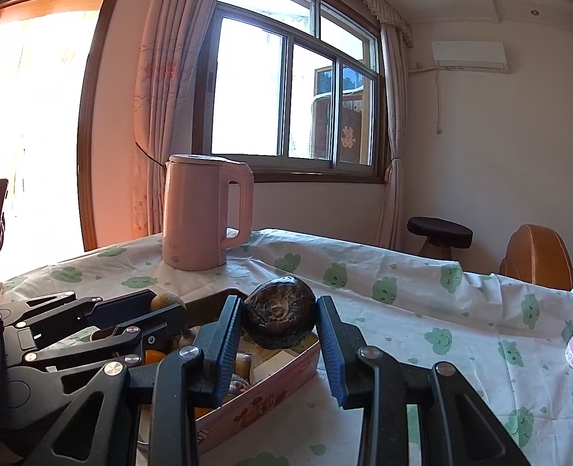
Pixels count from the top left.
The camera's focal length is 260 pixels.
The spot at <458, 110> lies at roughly 72.5 inches from the camera.
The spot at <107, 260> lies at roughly 16.4 inches from the camera.
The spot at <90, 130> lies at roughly 30.6 inches from the camera.
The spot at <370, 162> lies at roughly 87.6 inches from the camera.
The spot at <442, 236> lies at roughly 67.8 inches from the camera.
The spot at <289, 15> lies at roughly 53.6 inches from the camera.
